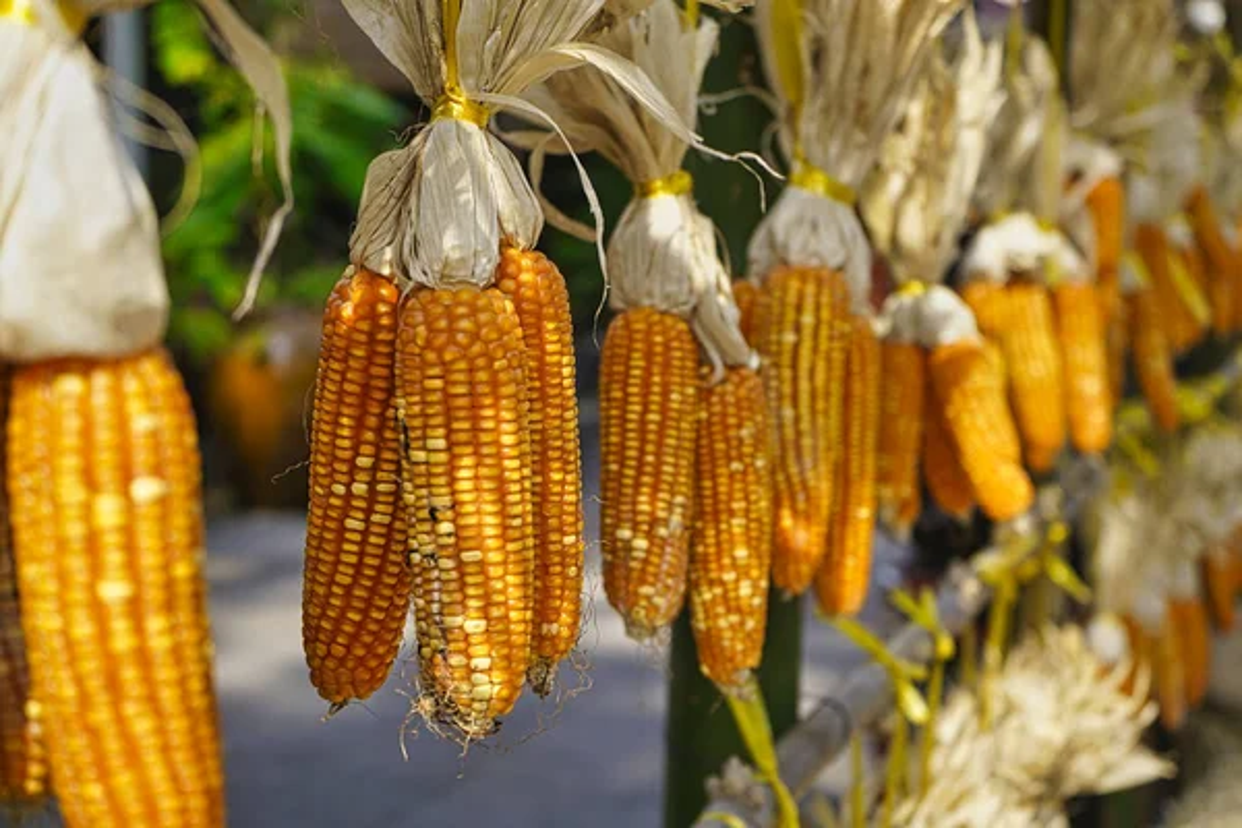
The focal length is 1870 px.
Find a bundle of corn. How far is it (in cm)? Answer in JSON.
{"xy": [924, 257], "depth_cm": 111.5}
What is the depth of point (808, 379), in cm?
92.5
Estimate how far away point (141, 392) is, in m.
0.61
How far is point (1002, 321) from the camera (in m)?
1.23
